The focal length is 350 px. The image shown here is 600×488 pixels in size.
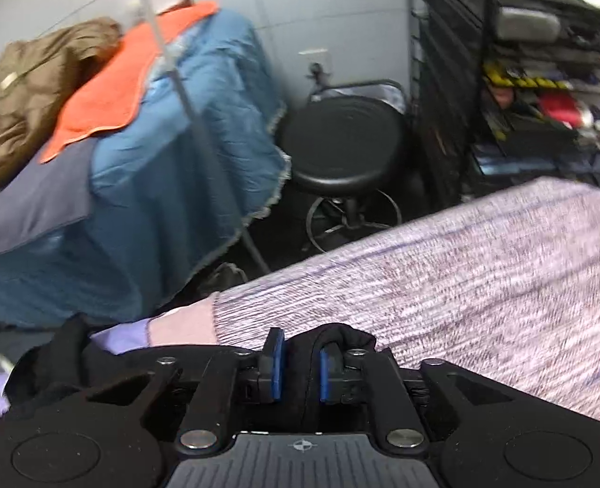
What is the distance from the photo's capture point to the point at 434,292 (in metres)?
0.256

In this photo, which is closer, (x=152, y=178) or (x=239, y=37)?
(x=152, y=178)

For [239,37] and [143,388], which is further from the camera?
[239,37]

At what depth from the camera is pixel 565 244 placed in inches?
9.28

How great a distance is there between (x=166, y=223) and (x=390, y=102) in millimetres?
749

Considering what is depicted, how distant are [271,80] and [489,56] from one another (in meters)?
0.542

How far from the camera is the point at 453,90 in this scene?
61.0 centimetres

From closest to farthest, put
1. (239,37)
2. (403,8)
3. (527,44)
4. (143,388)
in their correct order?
(143,388) → (527,44) → (239,37) → (403,8)

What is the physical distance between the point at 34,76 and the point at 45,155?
28.4 centimetres

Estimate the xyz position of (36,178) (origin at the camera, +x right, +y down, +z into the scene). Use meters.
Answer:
(-0.488, -0.127, 0.521)

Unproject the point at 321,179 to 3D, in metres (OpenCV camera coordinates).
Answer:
(0.044, -0.133, 0.727)

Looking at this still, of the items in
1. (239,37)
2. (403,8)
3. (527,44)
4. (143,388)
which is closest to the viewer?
(143,388)

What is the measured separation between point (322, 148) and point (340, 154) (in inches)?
1.83

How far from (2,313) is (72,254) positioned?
0.725 m

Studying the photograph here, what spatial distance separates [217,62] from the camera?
22.29 inches

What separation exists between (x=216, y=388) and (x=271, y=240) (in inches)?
35.36

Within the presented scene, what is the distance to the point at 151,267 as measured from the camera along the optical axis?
665 mm

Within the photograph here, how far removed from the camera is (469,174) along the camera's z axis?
2.078ft

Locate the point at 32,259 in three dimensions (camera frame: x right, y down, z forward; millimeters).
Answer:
(-584, 29, 616)

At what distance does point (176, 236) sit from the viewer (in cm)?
64.1

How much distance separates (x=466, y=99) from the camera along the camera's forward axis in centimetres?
54.3

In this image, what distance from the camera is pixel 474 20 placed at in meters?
0.421

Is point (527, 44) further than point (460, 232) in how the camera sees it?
Yes
